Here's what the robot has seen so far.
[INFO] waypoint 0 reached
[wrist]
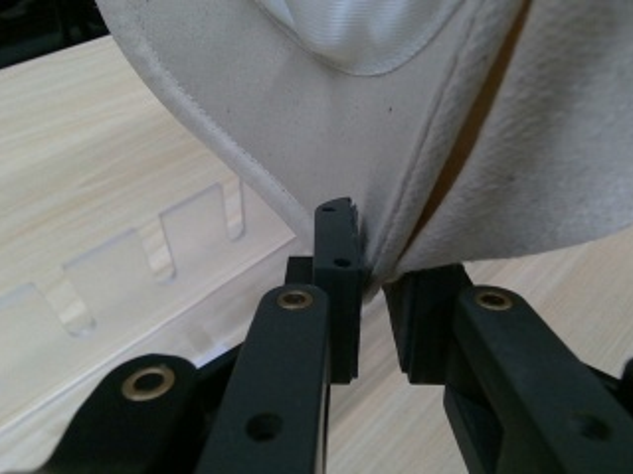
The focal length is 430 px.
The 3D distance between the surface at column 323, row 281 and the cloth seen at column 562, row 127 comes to 4.6 cm.
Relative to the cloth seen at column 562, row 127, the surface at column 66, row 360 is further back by 13.4 cm.
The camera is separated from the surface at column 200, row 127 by 16.2 cm.
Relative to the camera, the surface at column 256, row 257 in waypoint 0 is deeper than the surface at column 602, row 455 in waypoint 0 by 19.7 cm.
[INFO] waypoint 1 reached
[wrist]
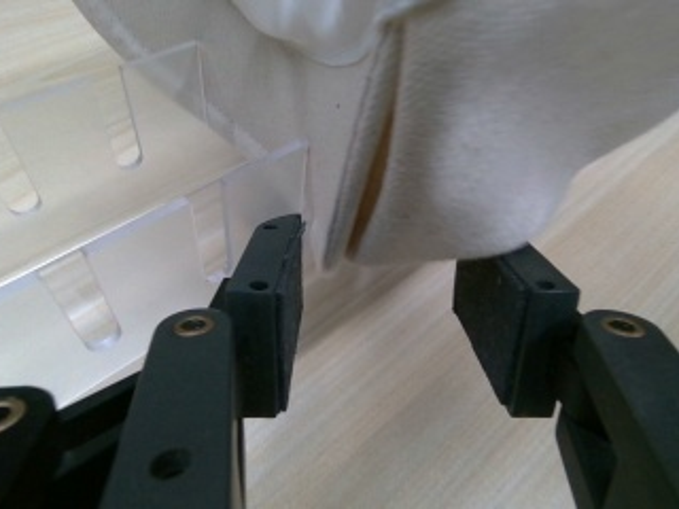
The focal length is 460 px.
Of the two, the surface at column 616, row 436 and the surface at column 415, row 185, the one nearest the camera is the surface at column 616, row 436.
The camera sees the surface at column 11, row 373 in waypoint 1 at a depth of 12.1 cm.
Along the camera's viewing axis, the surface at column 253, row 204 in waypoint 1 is 14.1 cm out.
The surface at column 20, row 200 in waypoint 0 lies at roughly 26.7 cm from the camera.
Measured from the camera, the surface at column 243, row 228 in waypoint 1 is 14.6 cm away.
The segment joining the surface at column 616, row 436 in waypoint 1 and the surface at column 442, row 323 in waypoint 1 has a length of 12.2 cm.
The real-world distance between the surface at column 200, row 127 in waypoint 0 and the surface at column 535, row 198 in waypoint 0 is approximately 13.0 cm.
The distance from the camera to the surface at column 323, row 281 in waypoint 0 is 8.0 cm.
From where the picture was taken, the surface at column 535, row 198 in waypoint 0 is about 6.3 cm away.
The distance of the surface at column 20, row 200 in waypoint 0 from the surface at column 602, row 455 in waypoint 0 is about 31.0 cm.
